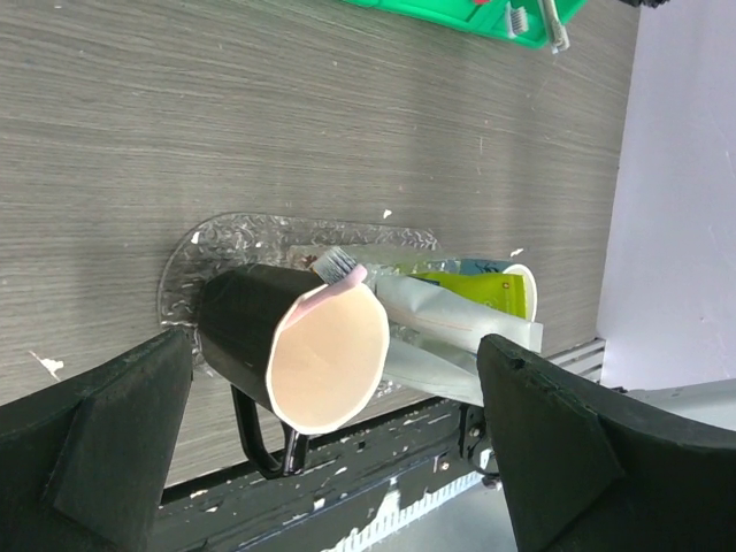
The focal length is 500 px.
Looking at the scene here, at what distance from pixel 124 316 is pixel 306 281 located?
0.409 ft

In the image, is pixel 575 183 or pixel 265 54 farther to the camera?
pixel 575 183

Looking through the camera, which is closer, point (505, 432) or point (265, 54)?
point (505, 432)

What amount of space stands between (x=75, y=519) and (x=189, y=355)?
6.6cm

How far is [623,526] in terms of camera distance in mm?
74

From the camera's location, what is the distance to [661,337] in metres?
0.791

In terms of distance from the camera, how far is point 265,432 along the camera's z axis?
383 mm

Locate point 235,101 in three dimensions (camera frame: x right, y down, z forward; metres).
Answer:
(-0.088, -0.115, 0.324)

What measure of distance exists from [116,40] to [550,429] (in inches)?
11.53

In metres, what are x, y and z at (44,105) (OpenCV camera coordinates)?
(-0.169, -0.089, 0.249)

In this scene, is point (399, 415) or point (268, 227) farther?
point (399, 415)

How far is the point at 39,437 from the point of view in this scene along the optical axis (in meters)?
0.071

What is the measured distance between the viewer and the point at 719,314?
2.404ft

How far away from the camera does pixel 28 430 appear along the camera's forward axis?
0.070 meters

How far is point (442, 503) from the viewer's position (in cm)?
57.5

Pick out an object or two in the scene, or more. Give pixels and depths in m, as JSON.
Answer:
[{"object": "black mug", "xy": [297, 351], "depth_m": 0.258}]

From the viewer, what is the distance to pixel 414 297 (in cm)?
32.4

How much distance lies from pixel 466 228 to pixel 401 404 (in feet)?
0.636
